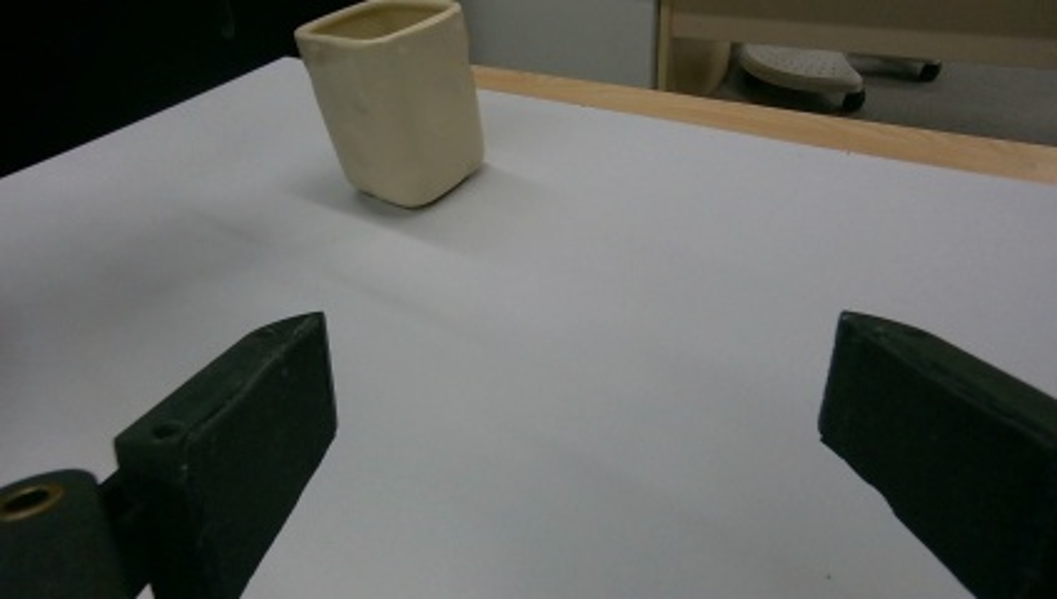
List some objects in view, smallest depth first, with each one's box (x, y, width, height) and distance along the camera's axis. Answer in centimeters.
1. wooden desk: [0, 60, 1057, 539], 24.5 cm
2. beige ceramic cup: [294, 0, 190, 207], 29.5 cm
3. wooden desk: [476, 67, 581, 118], 35.5 cm
4. office chair base: [738, 45, 127, 67], 163.8 cm

